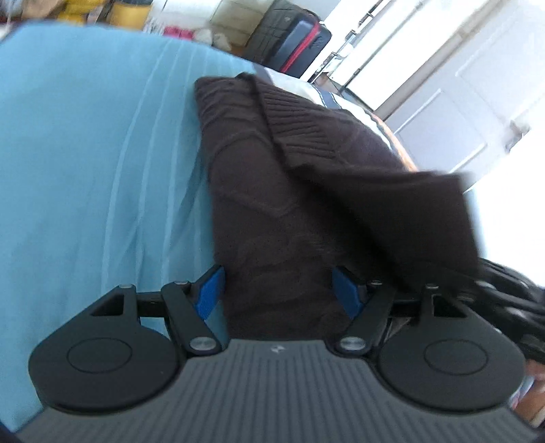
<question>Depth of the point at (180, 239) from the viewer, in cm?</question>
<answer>Depth: 16cm.</answer>
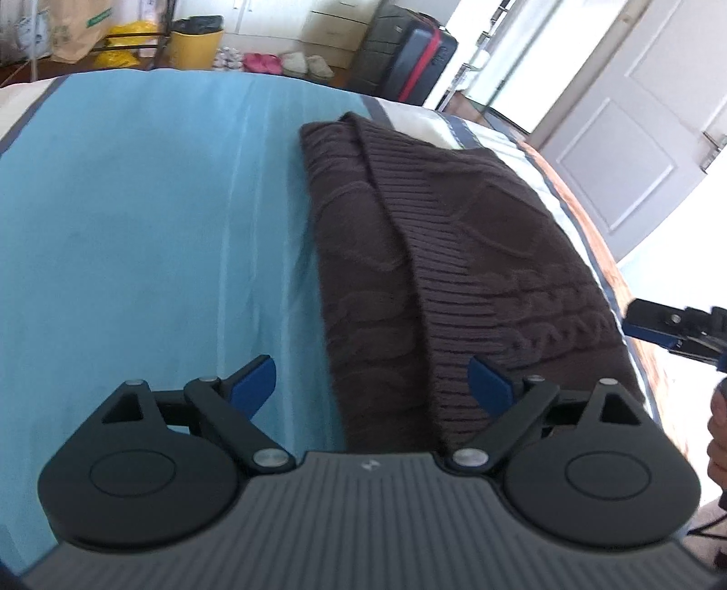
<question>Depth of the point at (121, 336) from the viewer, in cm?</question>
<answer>Depth: 16cm.</answer>
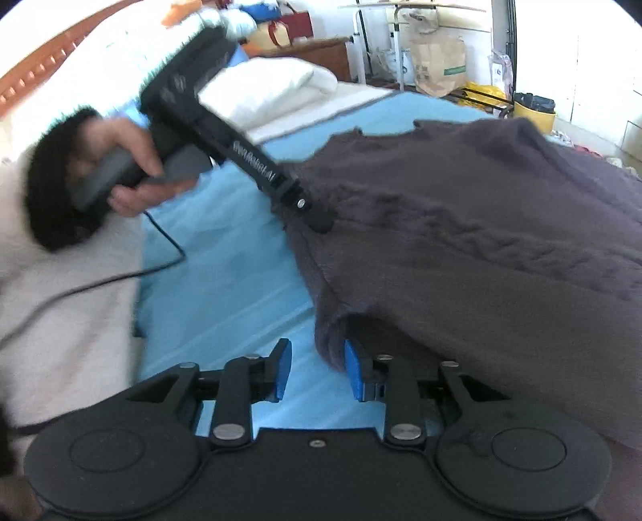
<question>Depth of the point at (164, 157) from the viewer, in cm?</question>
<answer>Depth: 17cm.</answer>
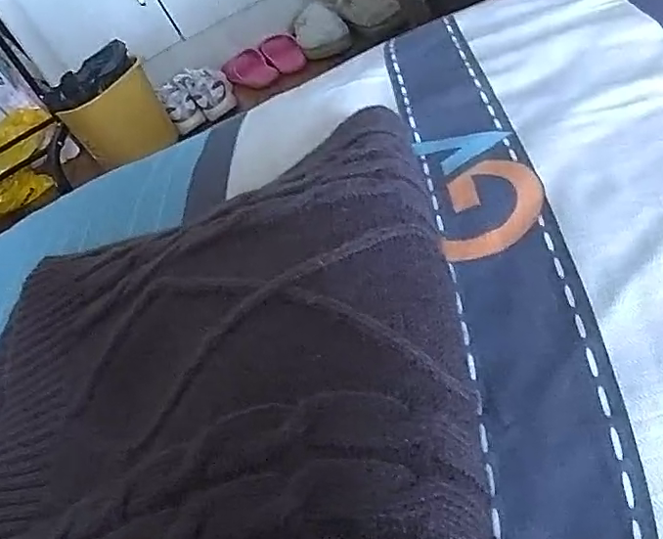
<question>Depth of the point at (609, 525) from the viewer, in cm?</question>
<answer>Depth: 22cm.</answer>
